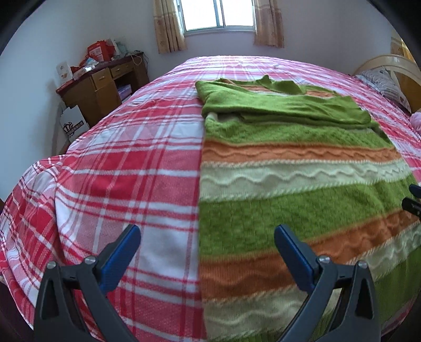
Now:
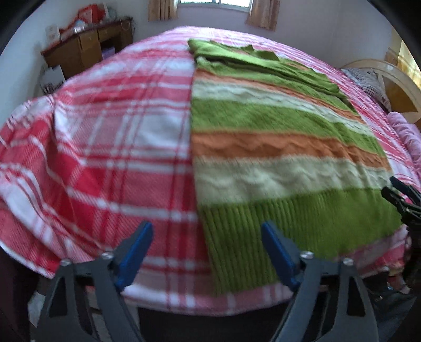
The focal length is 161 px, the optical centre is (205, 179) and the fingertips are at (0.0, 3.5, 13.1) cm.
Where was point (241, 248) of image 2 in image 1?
out of view
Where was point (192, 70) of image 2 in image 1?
[200, 139]
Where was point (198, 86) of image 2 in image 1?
[207, 177]
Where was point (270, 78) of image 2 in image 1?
[298, 134]
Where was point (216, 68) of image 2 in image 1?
[229, 132]
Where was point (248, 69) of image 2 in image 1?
[269, 121]
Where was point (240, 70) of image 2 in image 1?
[261, 127]
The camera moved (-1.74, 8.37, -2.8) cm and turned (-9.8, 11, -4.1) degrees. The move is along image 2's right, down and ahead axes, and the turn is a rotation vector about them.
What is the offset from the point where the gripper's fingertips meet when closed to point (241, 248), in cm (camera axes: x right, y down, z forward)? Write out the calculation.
Match in image 1: out of view, so can't triangulate
Depth ≈ 10.9 cm
Right of the camera ≈ 2.7 cm
Down from the camera ≈ 5.1 cm
Offset = (right, down, depth) - fingertips = (2.7, 5.1, 10.9) - (0.0, 3.5, 13.1) = (2.7, 1.6, -2.2) cm
Would the fingertips close on that exact spot? maybe
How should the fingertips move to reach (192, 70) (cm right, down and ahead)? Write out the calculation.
Match in image 1: (200, 139)
Lens distortion: too large to triangulate
Depth ≈ 21.0 cm
Right of the camera ≈ -2.0 cm
Down from the camera ≈ -17.0 cm
Offset = (right, down, depth) - fingertips = (-2.0, -17.0, 21.0) - (0.0, 3.5, 13.1) = (-2.0, -20.5, 7.9) cm
Would the fingertips close on that exact spot? no
